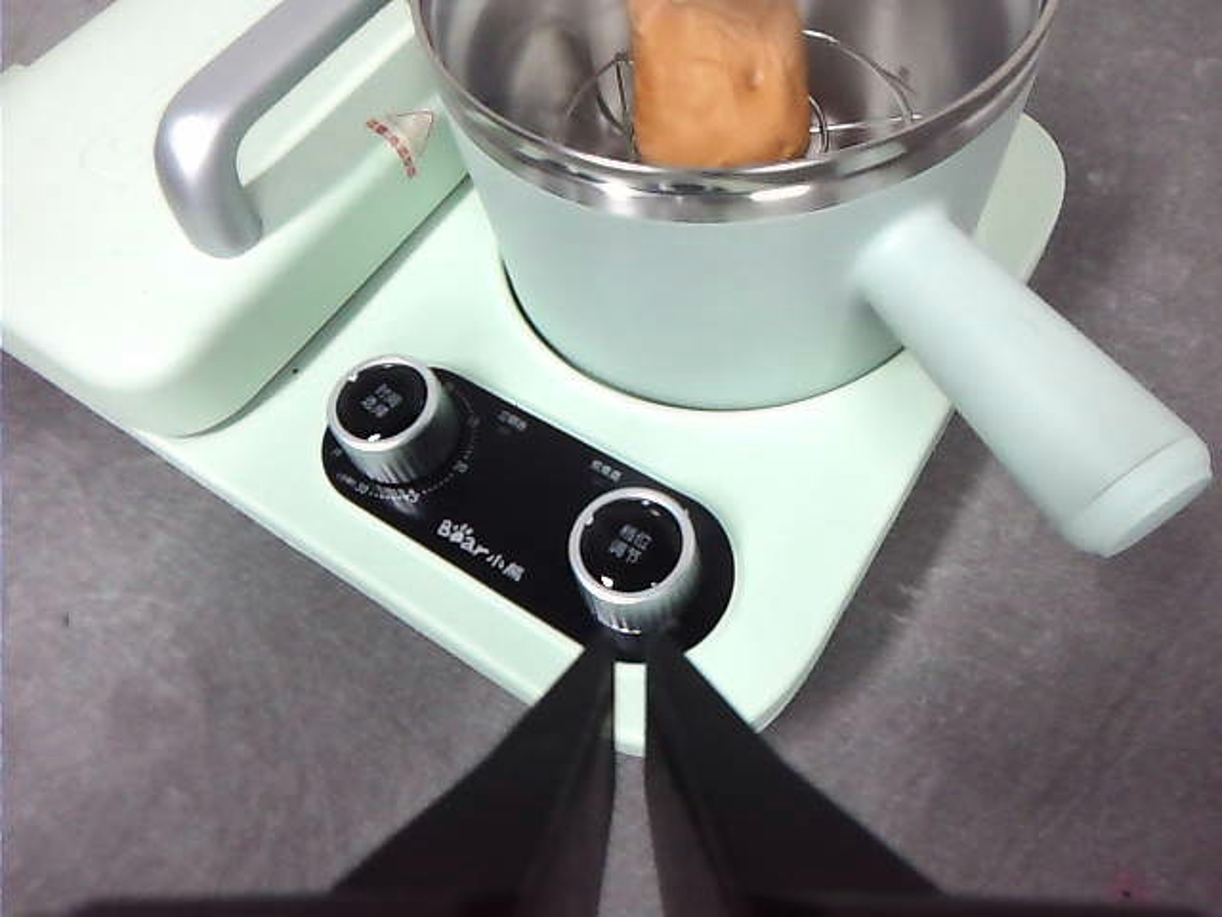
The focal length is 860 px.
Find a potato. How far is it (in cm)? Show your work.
Position in the image: (716, 75)
Edge pixels: (634, 84), (806, 84)
Size in pixels = 806 - 634 = 172 px
Physical size ≈ 4.5 cm
Depth = focal length · physical size / size in pixels = 860 · 4.5 / 172 = 22.5 cm
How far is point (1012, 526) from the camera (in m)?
0.290
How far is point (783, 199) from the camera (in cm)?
18.4
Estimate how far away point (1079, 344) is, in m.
0.180
